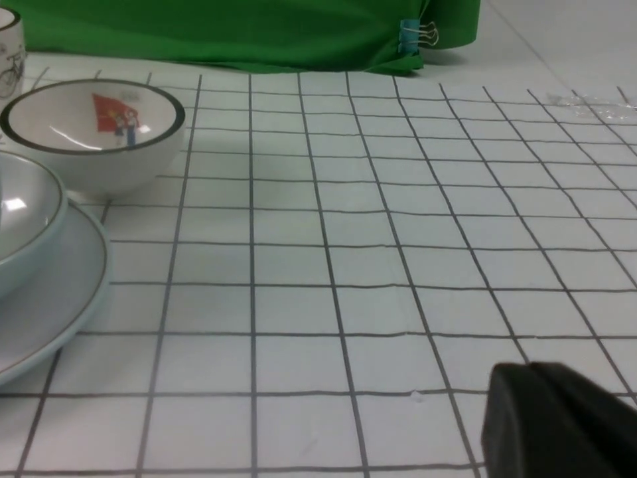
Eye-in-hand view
- less depth (pixel (411,119) vs pixel (518,305)): pixel (518,305)
- pixel (137,398) camera range (centimetres): 28.7
- pixel (389,60) camera range (centimetres): 67.1
